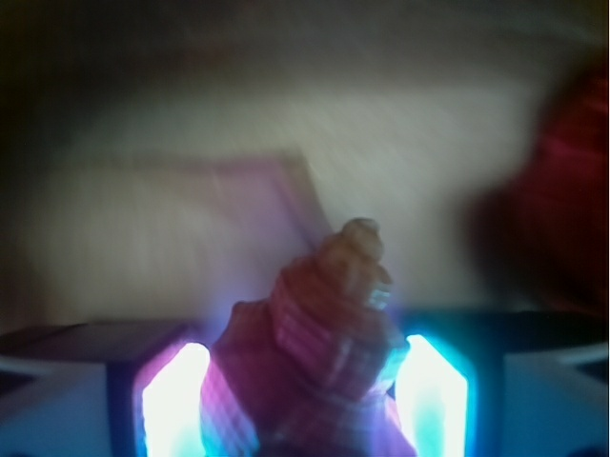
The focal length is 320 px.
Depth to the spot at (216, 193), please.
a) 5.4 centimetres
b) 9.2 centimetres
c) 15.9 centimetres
b)
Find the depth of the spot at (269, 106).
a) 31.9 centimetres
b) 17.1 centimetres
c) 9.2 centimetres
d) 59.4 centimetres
c)
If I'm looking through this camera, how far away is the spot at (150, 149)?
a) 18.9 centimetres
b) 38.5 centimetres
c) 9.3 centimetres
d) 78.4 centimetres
c)
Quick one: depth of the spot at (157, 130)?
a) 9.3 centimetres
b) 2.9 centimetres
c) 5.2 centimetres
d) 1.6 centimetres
a)
